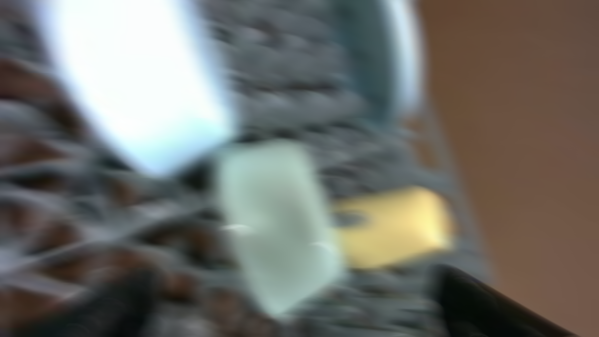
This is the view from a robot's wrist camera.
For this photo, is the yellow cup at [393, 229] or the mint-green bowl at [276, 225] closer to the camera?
It looks like the mint-green bowl is nearer.
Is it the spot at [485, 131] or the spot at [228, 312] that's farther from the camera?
The spot at [485, 131], I'd say.
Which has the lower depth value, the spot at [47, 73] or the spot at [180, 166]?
The spot at [180, 166] is closest.
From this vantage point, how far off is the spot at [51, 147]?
Estimated at 183 mm.
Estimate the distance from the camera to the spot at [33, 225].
It's 166 mm away.
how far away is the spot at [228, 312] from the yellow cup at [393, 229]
Around 160 mm.
